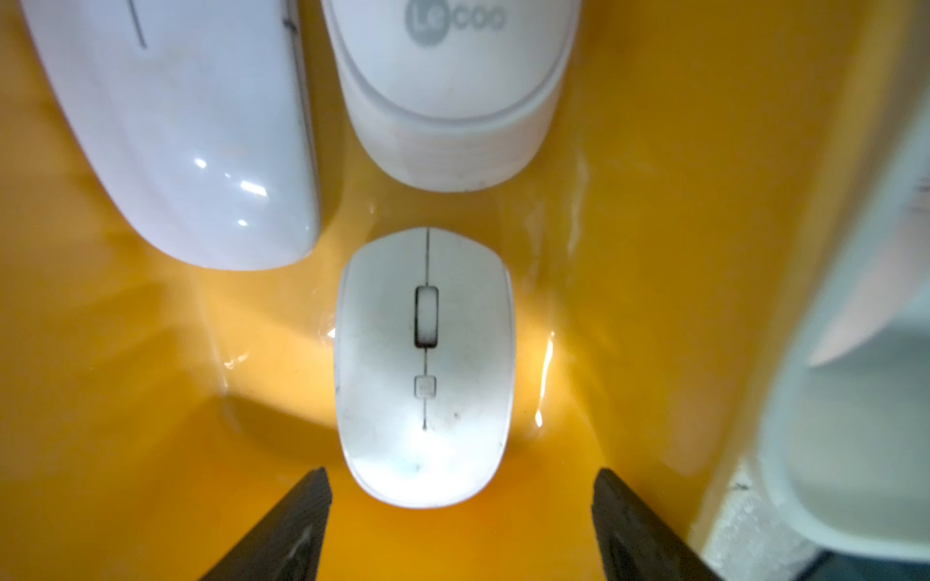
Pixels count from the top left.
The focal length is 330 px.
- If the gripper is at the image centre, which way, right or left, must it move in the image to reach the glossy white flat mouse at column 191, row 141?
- Left.
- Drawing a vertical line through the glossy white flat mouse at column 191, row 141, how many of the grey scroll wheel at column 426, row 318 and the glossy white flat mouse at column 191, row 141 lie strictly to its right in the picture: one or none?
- One.
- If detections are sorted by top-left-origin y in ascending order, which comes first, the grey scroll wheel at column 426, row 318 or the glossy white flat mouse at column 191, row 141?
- The glossy white flat mouse.
